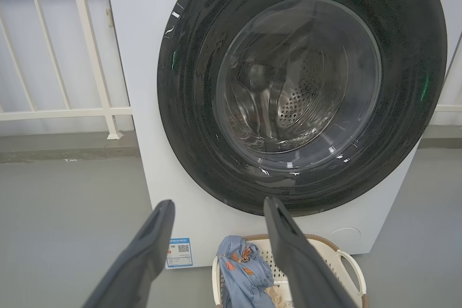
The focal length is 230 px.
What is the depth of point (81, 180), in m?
0.978
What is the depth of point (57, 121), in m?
1.152
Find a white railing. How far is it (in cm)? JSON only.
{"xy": [18, 113], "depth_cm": 102.8}
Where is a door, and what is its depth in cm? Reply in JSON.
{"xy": [189, 118], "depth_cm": 39.0}
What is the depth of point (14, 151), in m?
1.055
